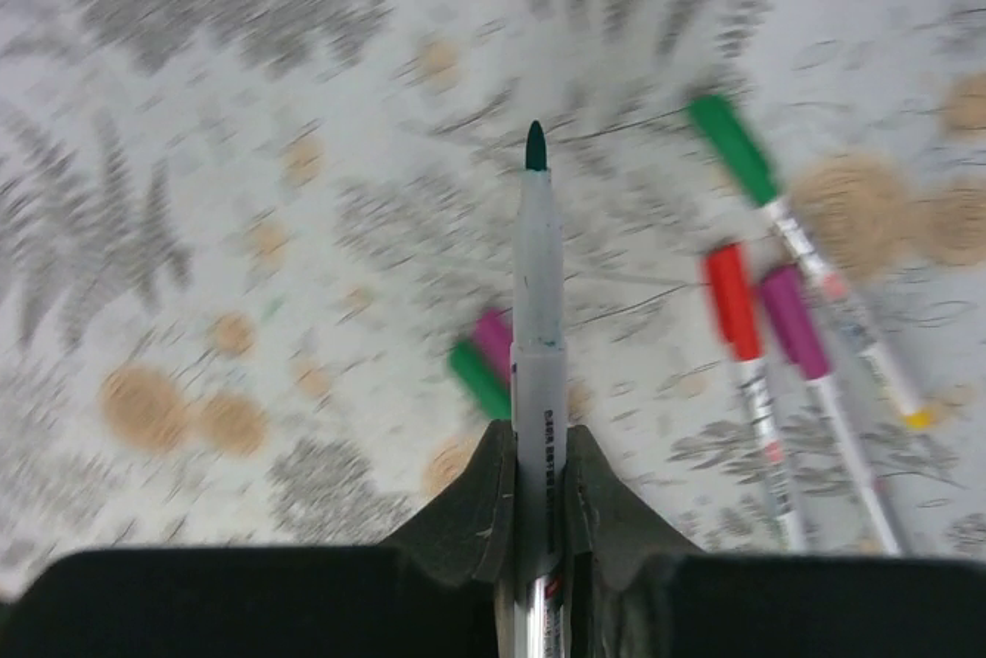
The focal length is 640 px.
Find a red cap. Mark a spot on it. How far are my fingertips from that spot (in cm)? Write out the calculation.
Where the fingertips would meet: pixel (543, 440), depth: about 14.9 cm
Red cap: pixel (721, 264), depth: about 22.1 cm
Forward = object depth - fingertip depth = 22.1 - 14.9 = 7.2 cm
Right of the fingertips: about 6.1 cm
Down from the fingertips: about -5.2 cm
Total distance = sqrt(forward^2 + right^2 + down^2) = sqrt(7.2^2 + 6.1^2 + (-5.2)^2) = 10.8 cm
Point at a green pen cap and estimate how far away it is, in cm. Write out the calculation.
Position in the image: (712, 111)
Edge pixels: (701, 98), (776, 198)
Apparent size = sqrt((776 - 701)^2 + (198 - 98)^2) = 125 px
Physical size: about 4.1 cm
Distance from the camera = focal length * physical size / apparent size = 640 * 4.1 / 125 = 21.0 cm
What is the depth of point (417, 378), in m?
0.255
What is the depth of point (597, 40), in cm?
21.5
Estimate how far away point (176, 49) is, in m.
0.231
